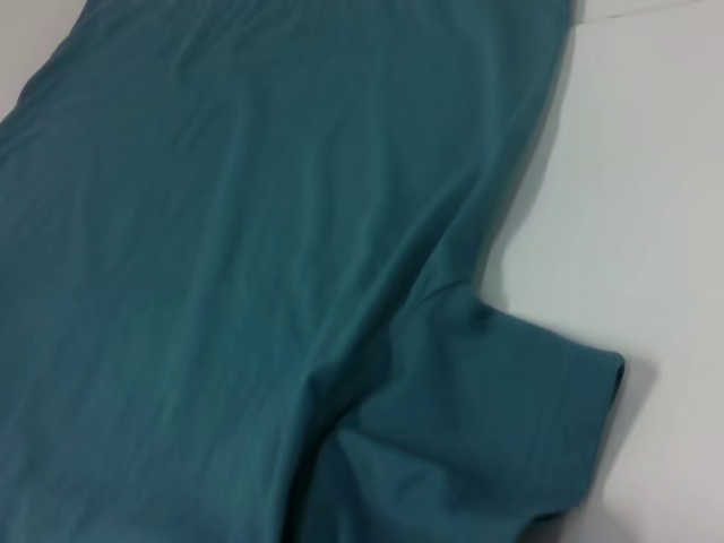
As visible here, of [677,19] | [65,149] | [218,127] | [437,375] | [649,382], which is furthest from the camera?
[65,149]

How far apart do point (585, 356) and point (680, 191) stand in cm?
8.1

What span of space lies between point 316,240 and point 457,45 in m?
0.14

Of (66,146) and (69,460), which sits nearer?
(69,460)

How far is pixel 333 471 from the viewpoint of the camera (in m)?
0.26

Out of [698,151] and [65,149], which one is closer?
[698,151]

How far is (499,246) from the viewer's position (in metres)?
0.30

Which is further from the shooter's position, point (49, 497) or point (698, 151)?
point (49, 497)

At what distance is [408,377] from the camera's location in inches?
10.77

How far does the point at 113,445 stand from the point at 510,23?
30.4 centimetres

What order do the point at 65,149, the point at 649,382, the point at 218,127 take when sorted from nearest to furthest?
the point at 649,382, the point at 218,127, the point at 65,149

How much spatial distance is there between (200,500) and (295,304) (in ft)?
0.32

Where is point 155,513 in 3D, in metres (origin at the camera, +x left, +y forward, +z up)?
(0.094, 0.303, -0.105)

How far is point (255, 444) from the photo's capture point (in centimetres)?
29.3

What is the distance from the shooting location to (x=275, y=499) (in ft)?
0.84

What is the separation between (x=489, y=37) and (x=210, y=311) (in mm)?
213

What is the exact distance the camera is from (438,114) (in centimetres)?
36.5

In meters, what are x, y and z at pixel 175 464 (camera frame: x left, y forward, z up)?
(0.088, 0.314, -0.086)

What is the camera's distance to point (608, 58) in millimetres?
332

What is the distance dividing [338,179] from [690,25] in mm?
185

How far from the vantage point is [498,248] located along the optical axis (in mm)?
299

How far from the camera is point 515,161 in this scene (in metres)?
0.32

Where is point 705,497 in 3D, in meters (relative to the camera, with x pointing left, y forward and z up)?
(-0.102, 0.211, -0.068)
